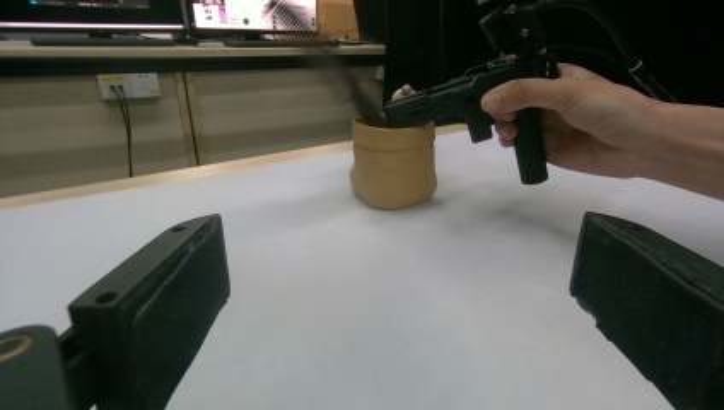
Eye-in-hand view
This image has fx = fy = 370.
Camera-to-spot at pixel (98, 149) range in millimeters?
1244 millimetres
depth of the spot at pixel (521, 28)
[millimeters]
273 millimetres
What distance separates the spot at pixel (251, 344) from the camera in millimeters?
199 millimetres
Could you estimate how far the spot at pixel (530, 48) is from the camera in millimeters?
277 millimetres
